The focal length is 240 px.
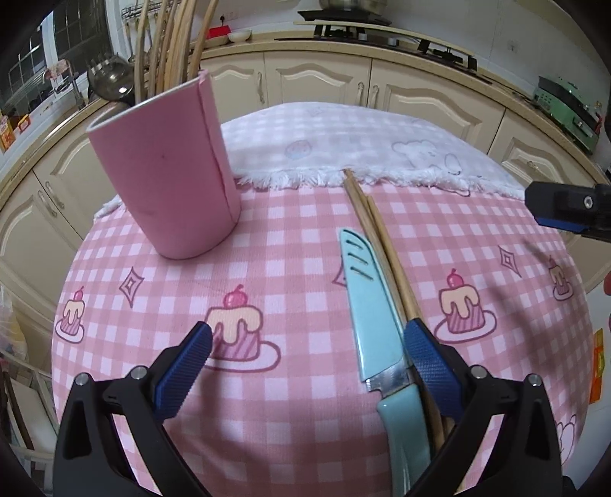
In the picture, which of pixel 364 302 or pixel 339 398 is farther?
pixel 364 302

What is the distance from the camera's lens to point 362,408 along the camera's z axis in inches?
3.88

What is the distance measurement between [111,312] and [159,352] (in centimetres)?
5.8

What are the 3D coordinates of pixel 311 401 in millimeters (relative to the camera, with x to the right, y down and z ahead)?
(2, 73, 102)

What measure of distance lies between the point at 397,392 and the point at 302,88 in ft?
2.848

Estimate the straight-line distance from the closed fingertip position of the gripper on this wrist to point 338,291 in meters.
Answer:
0.024

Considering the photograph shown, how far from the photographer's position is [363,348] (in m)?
0.114

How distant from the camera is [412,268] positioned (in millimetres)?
145

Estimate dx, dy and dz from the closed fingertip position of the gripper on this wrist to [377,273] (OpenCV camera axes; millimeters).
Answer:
(43, -24, 8)

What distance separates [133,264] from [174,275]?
4.6 cm

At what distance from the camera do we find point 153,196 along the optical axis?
0.345 feet

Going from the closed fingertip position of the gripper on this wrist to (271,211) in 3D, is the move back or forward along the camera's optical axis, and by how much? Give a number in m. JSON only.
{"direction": "forward", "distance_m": 0.044}

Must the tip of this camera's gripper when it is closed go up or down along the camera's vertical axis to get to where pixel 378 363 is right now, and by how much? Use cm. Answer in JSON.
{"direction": "down", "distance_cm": 2.0}

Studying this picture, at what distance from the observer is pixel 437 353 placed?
0.077m

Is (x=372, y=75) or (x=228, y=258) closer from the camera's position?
(x=228, y=258)

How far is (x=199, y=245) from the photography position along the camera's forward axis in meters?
0.146

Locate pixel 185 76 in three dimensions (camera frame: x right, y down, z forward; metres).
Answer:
(-0.079, -0.116, 0.103)

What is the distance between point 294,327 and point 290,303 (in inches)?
0.57

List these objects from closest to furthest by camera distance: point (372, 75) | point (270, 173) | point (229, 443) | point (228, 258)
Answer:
point (229, 443)
point (228, 258)
point (270, 173)
point (372, 75)

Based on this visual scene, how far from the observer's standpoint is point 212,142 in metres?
0.113

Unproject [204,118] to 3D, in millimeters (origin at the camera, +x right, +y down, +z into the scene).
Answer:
(-54, -72, 98)

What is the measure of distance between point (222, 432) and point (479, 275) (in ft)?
0.634

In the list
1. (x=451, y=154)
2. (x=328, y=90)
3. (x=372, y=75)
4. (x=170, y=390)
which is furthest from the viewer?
(x=328, y=90)

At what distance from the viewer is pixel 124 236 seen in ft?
0.536

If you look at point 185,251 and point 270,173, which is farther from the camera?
point 270,173

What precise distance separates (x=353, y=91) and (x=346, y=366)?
0.758 m

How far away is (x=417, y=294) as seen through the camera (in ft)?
0.441
